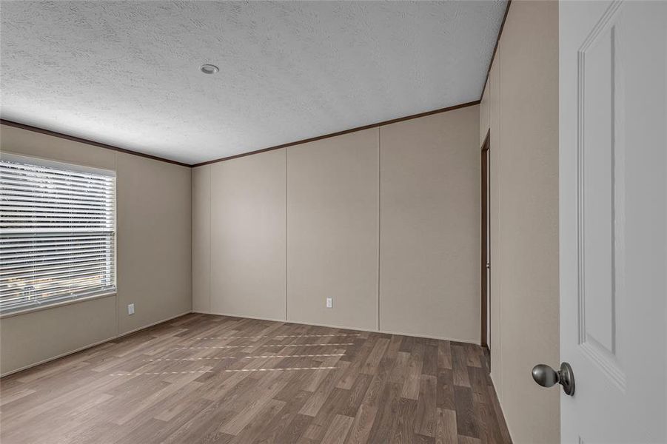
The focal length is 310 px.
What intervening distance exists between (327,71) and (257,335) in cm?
311

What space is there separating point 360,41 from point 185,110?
183cm

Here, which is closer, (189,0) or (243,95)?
(189,0)

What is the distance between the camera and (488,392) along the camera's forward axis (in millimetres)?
2510

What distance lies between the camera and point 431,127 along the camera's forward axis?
3699mm

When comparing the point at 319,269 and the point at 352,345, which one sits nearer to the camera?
the point at 352,345

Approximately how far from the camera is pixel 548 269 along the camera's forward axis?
1.28 meters

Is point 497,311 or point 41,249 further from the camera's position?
point 41,249

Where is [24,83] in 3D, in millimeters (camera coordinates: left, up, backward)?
(2296, 1027, -2334)

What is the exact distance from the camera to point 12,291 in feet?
9.86

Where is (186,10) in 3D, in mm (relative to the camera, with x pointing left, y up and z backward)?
(813, 1173, -1741)

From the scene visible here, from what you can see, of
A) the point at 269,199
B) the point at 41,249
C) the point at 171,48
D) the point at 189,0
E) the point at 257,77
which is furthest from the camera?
the point at 269,199

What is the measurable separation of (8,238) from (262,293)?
275 centimetres

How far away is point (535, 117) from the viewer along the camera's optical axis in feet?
4.67

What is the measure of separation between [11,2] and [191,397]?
2.71m

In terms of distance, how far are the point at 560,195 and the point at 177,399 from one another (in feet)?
9.40

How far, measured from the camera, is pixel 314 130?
3.93 m

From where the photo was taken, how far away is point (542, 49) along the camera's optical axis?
4.33ft

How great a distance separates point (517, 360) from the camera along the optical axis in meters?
1.79

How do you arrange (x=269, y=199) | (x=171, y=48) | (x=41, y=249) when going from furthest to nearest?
(x=269, y=199) > (x=41, y=249) > (x=171, y=48)

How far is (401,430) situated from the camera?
6.82ft

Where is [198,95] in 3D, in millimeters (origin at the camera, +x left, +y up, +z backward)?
(1181, 1100, -2734)

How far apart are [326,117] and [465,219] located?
6.36 feet
